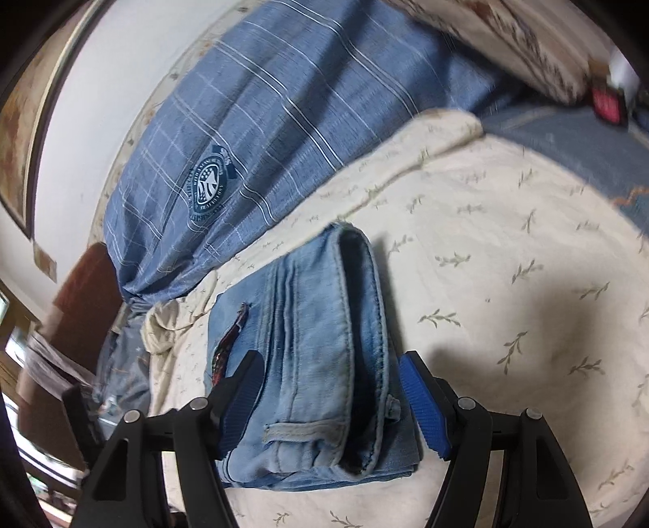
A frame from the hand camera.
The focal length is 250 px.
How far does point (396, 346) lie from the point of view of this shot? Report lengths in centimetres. Roughly 15.9 centimetres from the viewpoint.
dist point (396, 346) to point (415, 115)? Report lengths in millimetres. Just about 350 millimetres.
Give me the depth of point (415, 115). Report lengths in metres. Its depth is about 0.305 metres.
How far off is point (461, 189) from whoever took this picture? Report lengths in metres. About 0.193 metres.
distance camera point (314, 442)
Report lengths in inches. I'd say 4.1 inches.
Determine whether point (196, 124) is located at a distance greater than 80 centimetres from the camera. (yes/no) no
